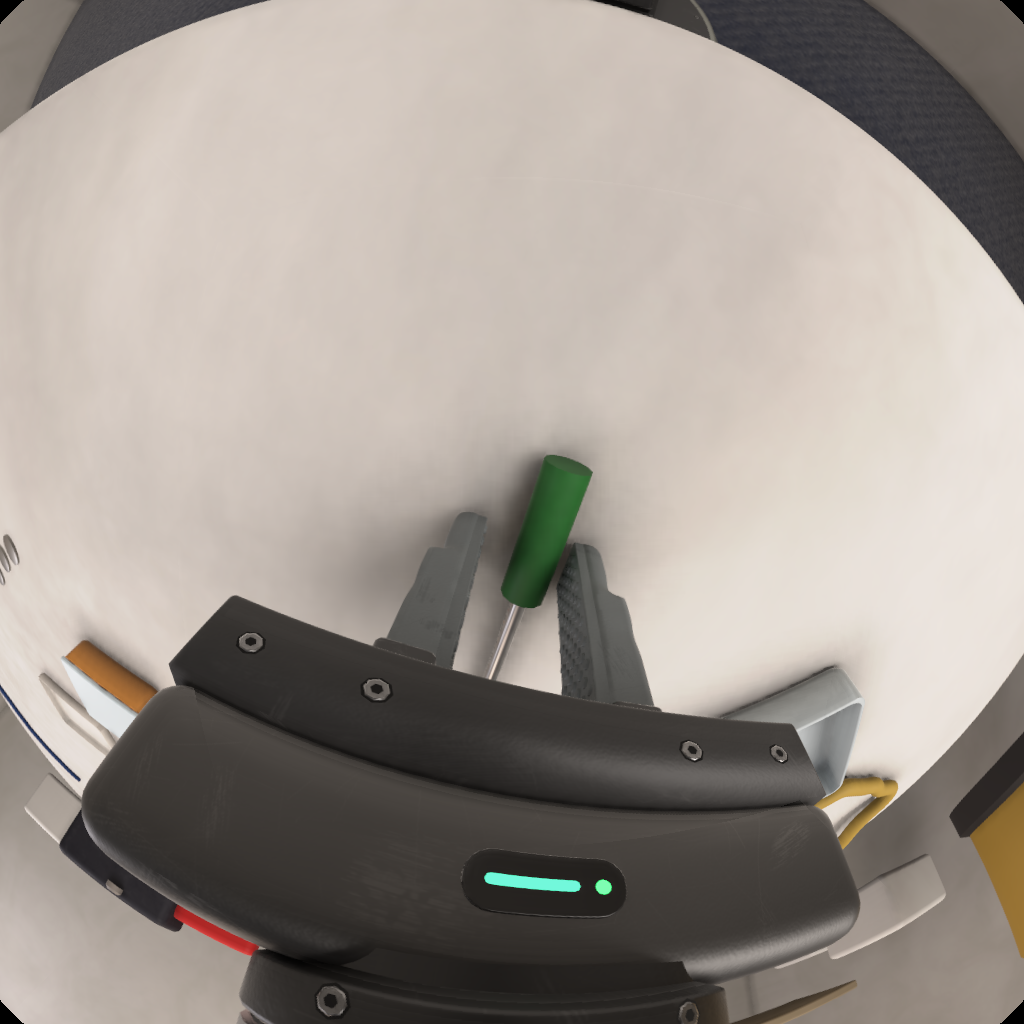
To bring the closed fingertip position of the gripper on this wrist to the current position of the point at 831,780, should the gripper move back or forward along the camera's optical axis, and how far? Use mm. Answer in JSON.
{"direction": "forward", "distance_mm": 40}

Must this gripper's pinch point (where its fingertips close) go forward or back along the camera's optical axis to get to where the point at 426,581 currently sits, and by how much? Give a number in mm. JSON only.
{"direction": "back", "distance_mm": 49}

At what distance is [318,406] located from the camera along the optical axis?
0.441ft

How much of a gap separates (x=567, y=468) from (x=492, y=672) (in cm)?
8.9

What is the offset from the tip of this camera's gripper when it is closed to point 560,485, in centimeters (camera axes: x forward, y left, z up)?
(-2.7, -1.0, 2.2)

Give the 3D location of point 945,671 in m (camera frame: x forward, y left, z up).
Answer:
(0.177, -0.313, -0.115)

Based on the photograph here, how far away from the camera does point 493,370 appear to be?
0.418ft

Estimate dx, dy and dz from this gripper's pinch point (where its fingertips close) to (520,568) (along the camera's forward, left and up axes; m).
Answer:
(-0.014, 0.001, -0.004)

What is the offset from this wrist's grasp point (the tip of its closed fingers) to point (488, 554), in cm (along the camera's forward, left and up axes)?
(0.2, 1.3, -0.1)

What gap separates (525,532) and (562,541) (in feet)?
0.040

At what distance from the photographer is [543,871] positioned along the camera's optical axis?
35 millimetres

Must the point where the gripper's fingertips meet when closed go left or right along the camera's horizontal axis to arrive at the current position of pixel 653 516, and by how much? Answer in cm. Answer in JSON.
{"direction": "right", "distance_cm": 4.5}

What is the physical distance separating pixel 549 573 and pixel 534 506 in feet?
0.079

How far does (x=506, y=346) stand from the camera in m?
0.124

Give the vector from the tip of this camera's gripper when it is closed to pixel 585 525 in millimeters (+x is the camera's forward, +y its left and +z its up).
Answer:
(-5, -21, 10)

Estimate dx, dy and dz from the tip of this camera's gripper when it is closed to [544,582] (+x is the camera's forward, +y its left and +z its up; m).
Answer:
(-0.012, -0.007, -0.009)

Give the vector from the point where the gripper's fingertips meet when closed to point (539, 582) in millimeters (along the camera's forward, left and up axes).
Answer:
(-13, -5, -9)

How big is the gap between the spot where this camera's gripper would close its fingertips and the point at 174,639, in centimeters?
22.0

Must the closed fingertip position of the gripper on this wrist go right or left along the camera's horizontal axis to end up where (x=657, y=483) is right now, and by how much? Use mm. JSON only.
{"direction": "right", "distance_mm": 45}

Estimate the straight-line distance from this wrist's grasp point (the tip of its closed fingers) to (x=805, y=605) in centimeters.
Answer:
13.0
